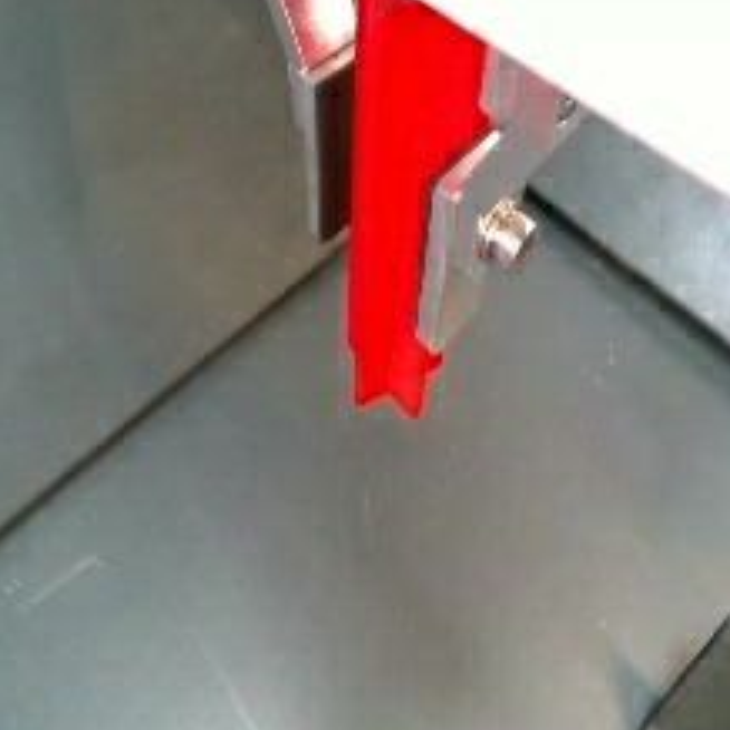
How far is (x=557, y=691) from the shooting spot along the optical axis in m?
0.196

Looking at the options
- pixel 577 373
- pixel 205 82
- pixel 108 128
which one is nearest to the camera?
pixel 108 128

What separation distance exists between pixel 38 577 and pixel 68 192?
0.117 meters

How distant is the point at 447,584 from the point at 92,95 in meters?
0.210

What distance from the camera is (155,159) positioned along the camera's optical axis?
0.750ft

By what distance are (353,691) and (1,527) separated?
148 mm

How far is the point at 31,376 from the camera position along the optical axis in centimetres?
20.7

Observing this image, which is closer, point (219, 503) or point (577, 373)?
point (219, 503)

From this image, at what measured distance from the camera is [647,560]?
22.0 cm

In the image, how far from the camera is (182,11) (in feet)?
0.759

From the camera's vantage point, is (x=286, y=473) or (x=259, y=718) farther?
(x=286, y=473)

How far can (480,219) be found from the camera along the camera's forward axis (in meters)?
0.118

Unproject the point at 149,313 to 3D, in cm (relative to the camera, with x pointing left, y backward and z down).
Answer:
(9.6, -23.1, -1.7)

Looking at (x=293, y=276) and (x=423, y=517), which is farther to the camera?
(x=293, y=276)

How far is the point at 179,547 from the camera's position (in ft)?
0.698

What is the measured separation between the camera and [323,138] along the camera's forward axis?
0.139 m

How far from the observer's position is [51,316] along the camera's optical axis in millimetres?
210

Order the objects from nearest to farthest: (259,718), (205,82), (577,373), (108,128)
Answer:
(259,718) → (108,128) → (205,82) → (577,373)

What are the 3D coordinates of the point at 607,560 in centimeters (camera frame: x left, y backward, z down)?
(-10.1, -21.9, 6.1)

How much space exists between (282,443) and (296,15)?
0.144 m

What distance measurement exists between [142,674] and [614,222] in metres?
0.280

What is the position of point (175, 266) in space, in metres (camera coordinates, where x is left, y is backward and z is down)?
(0.086, -0.236, -0.034)

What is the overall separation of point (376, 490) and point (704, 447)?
156mm
